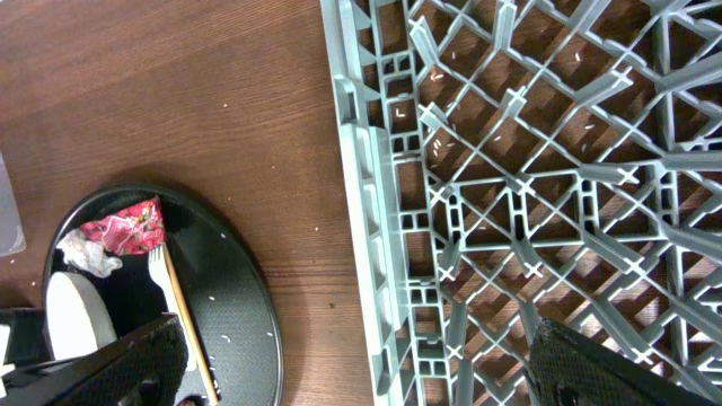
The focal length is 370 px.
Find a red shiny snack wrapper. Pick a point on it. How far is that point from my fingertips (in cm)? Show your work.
Where the fingertips would meet: pixel (357, 336), depth ≈ 9.5 cm
Red shiny snack wrapper: pixel (129, 231), depth ≈ 41.9 cm
Ahead = object depth - fingertip depth = 41.9 - 9.5 = 32.4 cm
Right of the fingertips ≈ -26.4 cm
Down from the fingertips ≈ 0.0 cm
Distance = sqrt(ahead^2 + right^2 + down^2) = sqrt(32.4^2 + (-26.4)^2 + 0.0^2) = 41.8 cm
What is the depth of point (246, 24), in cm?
37.0
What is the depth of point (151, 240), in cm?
41.2
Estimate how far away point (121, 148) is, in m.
0.440
